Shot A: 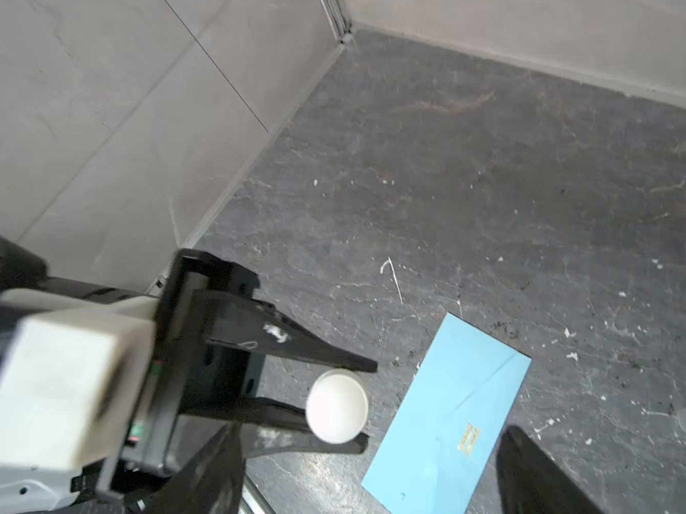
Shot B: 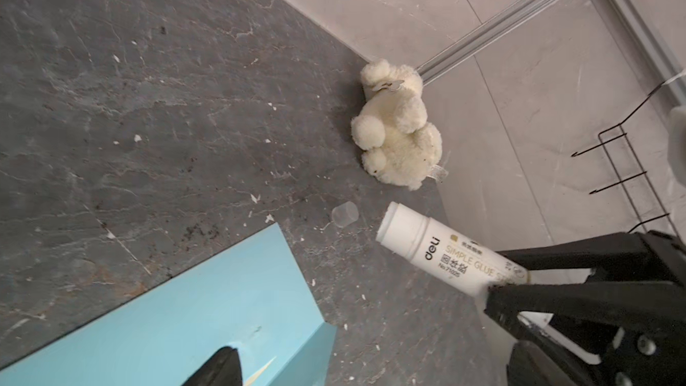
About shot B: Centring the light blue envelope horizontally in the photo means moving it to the right.
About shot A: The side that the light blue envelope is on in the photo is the right.
